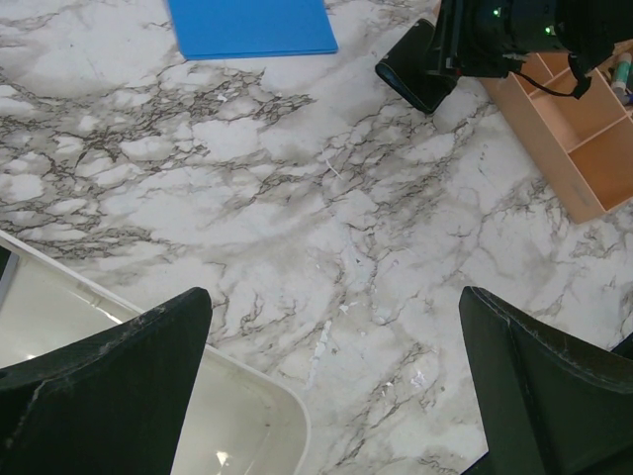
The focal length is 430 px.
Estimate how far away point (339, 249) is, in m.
0.39
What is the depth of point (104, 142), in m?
0.34
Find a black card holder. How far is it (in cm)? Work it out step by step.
Position in the image: (422, 88)
Edge pixels: (398, 44), (451, 91)
Size in the image = √((451 − 398)² + (91 − 44)²) = 71 px
True size ≈ 8.0 cm
Distance = focal length × true size ÷ size in the image = 430 × 8.0 ÷ 71 = 48.5 cm
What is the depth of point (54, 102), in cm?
33.8
